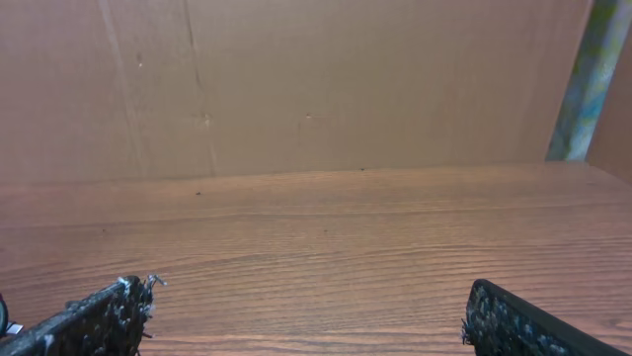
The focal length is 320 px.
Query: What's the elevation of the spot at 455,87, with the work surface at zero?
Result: 6 inches
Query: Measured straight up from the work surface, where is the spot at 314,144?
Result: 2 inches
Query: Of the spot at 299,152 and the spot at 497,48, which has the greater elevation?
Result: The spot at 497,48
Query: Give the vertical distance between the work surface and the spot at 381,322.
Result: 0 inches
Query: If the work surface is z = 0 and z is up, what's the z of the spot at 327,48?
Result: 9 inches
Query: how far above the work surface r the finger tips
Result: 7 inches
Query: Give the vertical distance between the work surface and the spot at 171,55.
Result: 9 inches
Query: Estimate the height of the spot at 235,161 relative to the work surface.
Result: 1 inch
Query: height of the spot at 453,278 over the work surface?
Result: 0 inches
